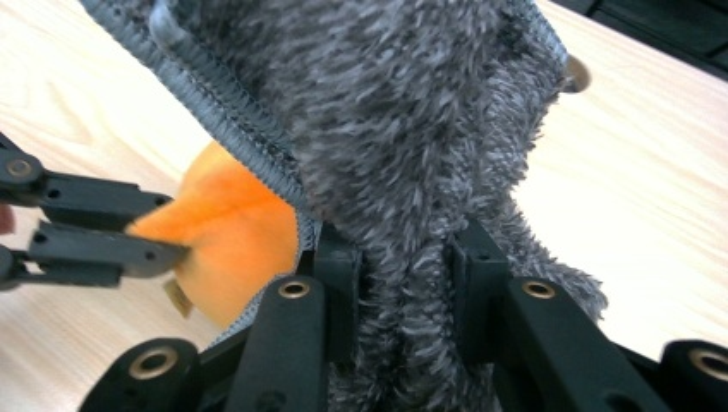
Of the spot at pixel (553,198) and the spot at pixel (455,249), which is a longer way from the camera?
The spot at pixel (553,198) is further.
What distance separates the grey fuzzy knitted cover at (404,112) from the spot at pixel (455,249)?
Straight line: 3.2 cm.
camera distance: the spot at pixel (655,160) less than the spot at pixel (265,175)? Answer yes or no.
no
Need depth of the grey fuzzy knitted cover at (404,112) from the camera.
The depth is 7.5 cm.
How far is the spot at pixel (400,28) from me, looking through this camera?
Looks like 7.1 cm.
